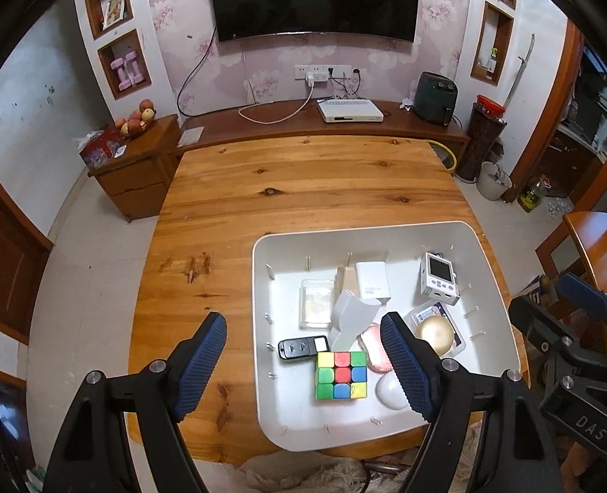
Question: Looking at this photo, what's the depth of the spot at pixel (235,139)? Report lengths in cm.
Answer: 106 cm

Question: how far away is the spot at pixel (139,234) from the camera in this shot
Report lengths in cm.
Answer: 121 cm

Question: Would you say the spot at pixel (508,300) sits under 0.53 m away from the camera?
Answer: Yes

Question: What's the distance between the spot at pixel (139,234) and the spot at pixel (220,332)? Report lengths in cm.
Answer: 145 cm

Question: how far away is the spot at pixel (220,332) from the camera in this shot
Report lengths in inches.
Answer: 4 in

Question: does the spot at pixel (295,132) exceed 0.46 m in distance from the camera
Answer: Yes

